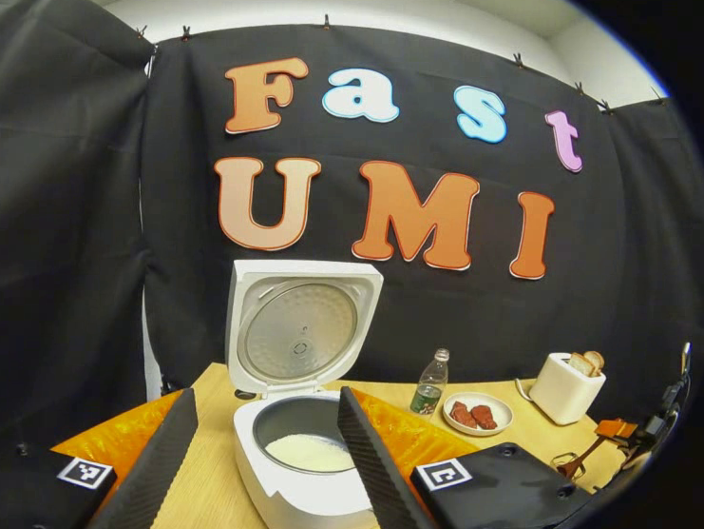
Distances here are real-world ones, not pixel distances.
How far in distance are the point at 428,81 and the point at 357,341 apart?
0.891m

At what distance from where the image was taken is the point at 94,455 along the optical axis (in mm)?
54

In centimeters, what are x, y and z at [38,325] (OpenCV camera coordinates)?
(-68.1, 16.0, 39.0)

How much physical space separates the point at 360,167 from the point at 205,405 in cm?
80.8

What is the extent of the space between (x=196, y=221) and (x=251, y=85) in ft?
1.762

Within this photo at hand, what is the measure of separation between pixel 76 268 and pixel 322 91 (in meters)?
0.903

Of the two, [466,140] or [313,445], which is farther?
[466,140]

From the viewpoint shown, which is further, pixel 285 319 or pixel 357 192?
pixel 357 192

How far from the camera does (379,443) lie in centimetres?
9.6

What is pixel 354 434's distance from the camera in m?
0.117

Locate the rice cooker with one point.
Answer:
(306, 481)

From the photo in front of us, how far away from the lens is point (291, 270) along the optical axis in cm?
38.3

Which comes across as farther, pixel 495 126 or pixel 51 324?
pixel 495 126

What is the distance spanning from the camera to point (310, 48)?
2.496 ft

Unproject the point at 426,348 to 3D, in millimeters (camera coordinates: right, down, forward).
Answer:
(242, 287, 898)

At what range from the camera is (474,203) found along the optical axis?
0.846 metres

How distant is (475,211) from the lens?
2.786 feet

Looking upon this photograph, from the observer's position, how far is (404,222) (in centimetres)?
83.8
